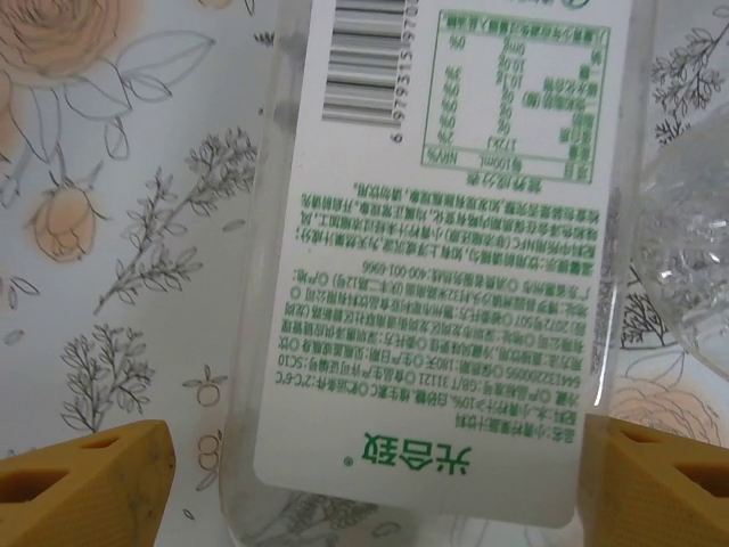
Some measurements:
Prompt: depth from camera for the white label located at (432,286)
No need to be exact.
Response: roughly 3 inches

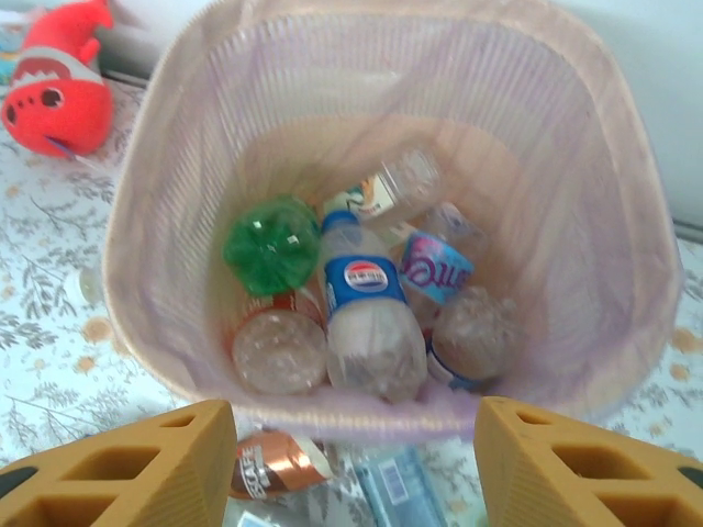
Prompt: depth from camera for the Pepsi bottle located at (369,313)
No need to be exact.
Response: roughly 10 inches

